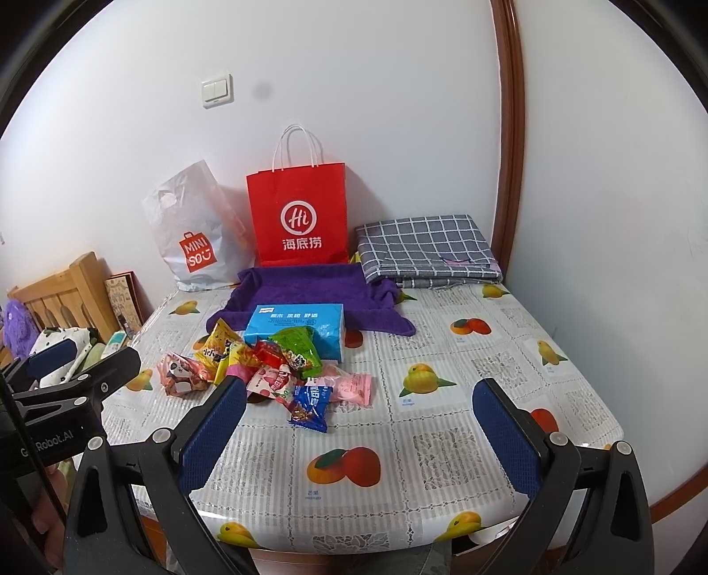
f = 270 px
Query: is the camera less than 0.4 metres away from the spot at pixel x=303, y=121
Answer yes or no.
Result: No
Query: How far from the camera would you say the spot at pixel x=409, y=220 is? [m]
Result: Its depth is about 0.725 metres.
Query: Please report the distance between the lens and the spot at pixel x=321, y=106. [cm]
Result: It's about 55.0 centimetres away.
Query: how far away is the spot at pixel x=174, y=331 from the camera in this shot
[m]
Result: About 0.482 metres from the camera.
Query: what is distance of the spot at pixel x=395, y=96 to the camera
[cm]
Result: That's 54.7 centimetres.
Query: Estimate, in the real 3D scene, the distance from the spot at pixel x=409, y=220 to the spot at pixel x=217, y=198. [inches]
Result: Straight line: 20.0 inches.
